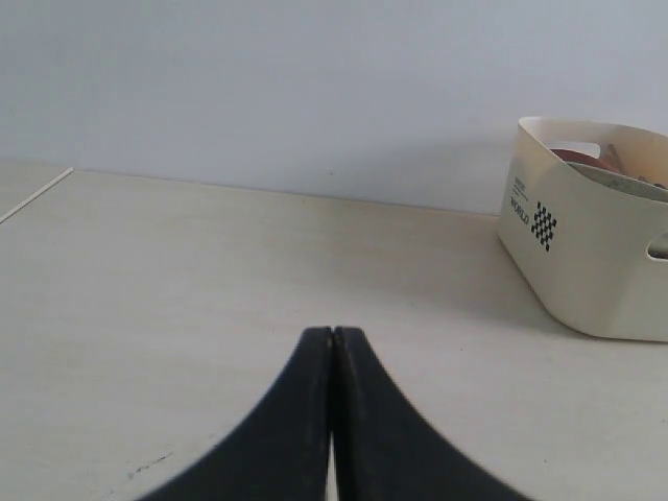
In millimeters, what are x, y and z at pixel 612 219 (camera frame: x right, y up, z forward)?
(217, 6, 402)

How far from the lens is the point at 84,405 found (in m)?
0.343

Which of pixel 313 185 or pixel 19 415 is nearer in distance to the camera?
pixel 19 415

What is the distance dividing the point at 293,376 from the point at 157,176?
24.63 inches

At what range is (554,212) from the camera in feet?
1.499

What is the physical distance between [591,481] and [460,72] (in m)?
0.422

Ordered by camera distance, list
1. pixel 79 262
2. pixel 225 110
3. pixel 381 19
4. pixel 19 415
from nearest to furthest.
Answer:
pixel 19 415
pixel 79 262
pixel 381 19
pixel 225 110

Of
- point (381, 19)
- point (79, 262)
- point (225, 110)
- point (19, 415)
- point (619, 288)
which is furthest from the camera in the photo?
point (225, 110)

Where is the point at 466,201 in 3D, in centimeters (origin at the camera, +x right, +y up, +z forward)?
(17.3, 3.3, 66.2)

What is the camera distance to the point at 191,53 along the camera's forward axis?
0.589 meters

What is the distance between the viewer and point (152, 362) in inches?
15.05

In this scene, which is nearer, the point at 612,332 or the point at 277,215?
the point at 612,332

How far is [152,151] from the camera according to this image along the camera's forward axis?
0.653m

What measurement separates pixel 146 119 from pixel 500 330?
1.544 ft

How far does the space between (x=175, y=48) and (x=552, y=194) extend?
0.431 metres

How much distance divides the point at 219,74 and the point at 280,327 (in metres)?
0.323

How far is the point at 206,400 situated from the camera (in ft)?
1.163

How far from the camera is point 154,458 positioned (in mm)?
312

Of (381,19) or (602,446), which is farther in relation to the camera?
(381,19)

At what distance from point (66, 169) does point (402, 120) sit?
17.01 inches

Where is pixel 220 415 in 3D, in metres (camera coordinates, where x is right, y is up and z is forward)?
(-0.074, -0.125, 0.344)

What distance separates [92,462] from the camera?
306mm

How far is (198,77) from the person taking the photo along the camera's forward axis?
1.977 ft
